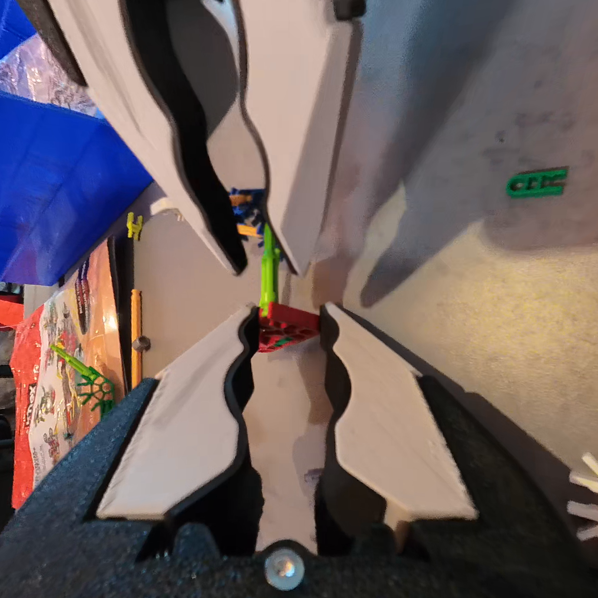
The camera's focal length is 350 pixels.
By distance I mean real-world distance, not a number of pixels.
Euclidean pixel (382, 263)–pixel (360, 337) = 4.3 cm
pixel (72, 566) camera depth = 4.9 cm
farther object (pixel (9, 233) | pixel (382, 263)) = pixel (9, 233)
